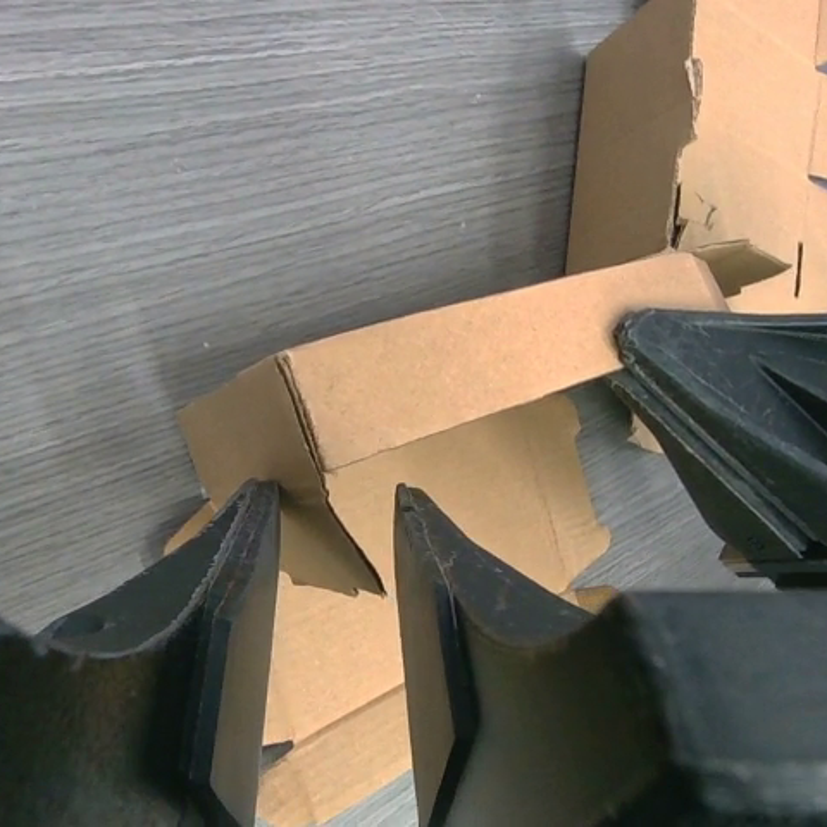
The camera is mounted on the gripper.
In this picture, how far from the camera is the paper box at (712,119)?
304 mm
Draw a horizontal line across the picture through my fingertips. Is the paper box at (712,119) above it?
Yes
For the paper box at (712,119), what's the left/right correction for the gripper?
Right by 169 mm
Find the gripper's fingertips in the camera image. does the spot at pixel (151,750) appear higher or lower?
Lower
